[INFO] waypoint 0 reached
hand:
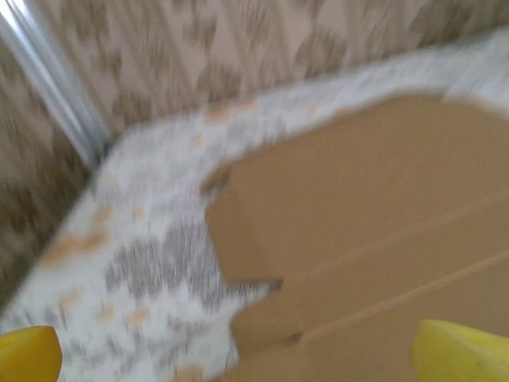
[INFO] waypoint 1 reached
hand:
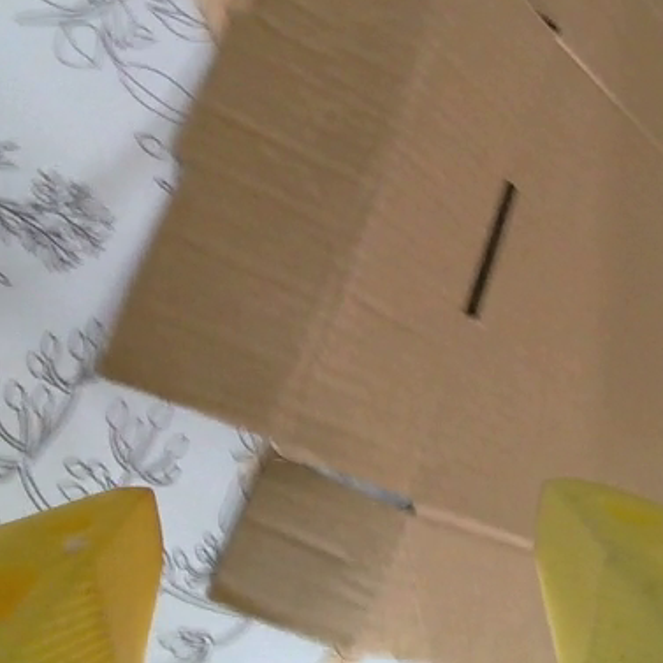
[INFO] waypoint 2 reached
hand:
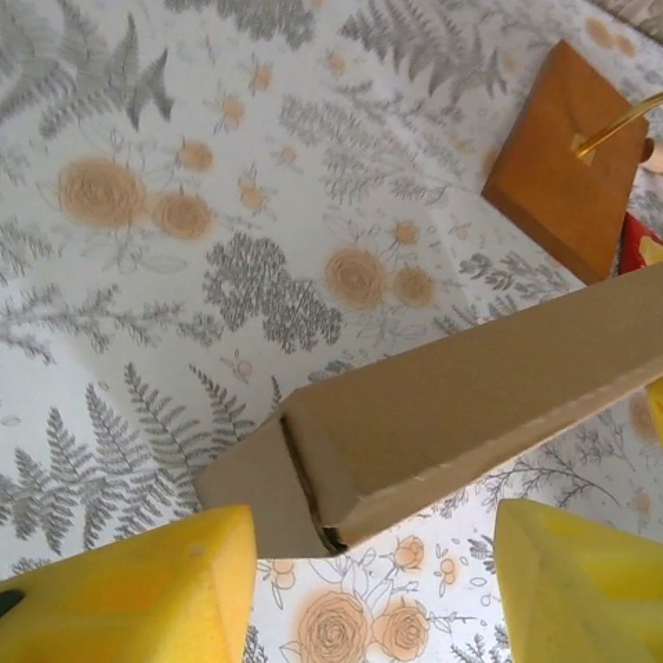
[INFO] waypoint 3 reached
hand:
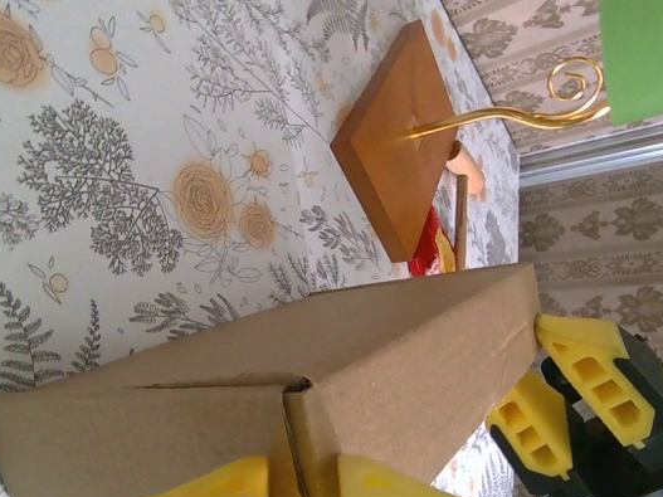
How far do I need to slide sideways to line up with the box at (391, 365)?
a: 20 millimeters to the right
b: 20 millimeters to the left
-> a
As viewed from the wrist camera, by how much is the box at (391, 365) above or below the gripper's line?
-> 10 millimeters up
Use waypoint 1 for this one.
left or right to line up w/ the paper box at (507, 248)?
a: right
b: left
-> a
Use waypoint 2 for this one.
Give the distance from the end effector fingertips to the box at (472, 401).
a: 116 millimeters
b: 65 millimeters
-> b
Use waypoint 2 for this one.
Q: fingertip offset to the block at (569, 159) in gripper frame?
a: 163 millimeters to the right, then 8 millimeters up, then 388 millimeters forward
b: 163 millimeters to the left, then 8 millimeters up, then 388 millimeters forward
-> a
